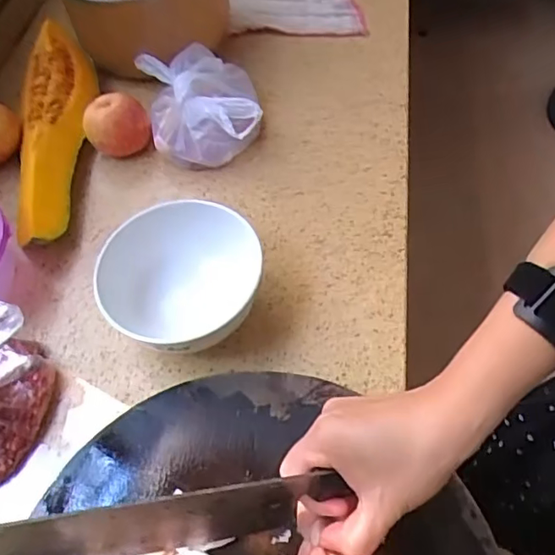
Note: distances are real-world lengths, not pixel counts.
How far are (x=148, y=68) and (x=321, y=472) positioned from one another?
59.0 centimetres

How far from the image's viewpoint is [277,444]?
0.457m

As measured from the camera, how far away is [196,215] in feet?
1.799

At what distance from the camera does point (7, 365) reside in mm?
524

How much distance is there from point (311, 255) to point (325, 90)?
0.860 ft

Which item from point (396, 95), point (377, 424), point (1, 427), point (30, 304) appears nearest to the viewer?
point (377, 424)

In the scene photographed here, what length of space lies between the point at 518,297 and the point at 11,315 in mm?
365

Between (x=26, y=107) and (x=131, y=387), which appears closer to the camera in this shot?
(x=131, y=387)

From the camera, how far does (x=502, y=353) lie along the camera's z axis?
309 millimetres

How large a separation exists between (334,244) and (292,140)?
6.82 inches

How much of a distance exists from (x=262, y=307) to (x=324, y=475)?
0.275m

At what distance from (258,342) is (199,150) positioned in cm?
26.0

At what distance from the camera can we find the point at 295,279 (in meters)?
0.599

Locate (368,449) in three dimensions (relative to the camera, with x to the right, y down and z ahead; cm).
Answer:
(5.1, 9.7, 31.5)

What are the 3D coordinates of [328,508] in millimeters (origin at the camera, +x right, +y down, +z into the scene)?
(30, 138, 332)

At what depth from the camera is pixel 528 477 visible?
57.1 cm

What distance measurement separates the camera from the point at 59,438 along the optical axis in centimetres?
51.8

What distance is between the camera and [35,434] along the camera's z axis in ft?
1.683

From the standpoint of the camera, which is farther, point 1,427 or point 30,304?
point 30,304

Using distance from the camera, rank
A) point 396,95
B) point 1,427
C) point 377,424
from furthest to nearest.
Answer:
point 396,95
point 1,427
point 377,424

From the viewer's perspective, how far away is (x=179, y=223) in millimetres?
547

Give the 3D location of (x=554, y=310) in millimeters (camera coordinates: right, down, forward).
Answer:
(150, 18, 303)

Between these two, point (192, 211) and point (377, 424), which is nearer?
point (377, 424)
